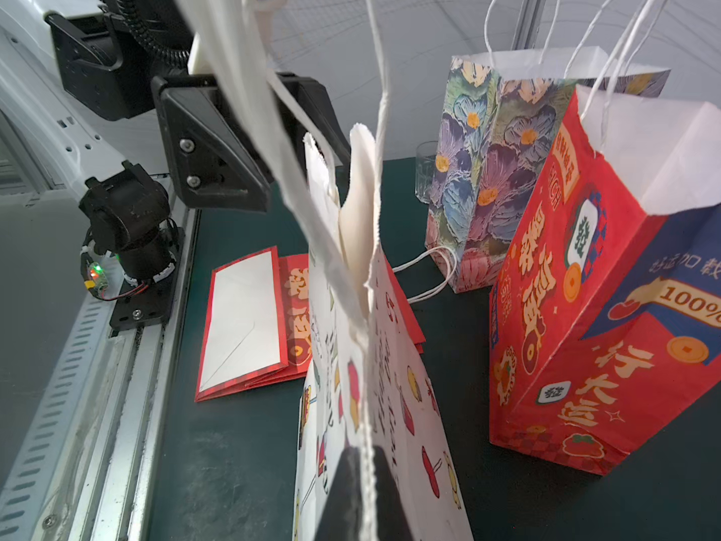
(1) How far into the scene is the spot at [69, 343], counting from the camera? In millimeters, please. Just the number.
Solution: 423
(2) Compute the depth of the spot at [422, 246] in camera coordinates. In millimeters, please. Just the number.
Solution: 590
(3) Which is closest to the camera between the spot at [533, 340] and the spot at [571, 275]?
Solution: spot at [571, 275]
(4) please estimate depth for the spot at [653, 416]
In millimeters, please. Just the number.
Solution: 263
(5) Distance between the spot at [265, 290] and the spot at [653, 416] please
In millimeters, please. Just the number.
Solution: 413
(6) Depth of the spot at [265, 290] from the viewer? In millimeters, please. Just the number.
Solution: 459
(7) I want to know how far the spot at [510, 405] is from the camera. In millimeters, please. Just the number.
Solution: 320
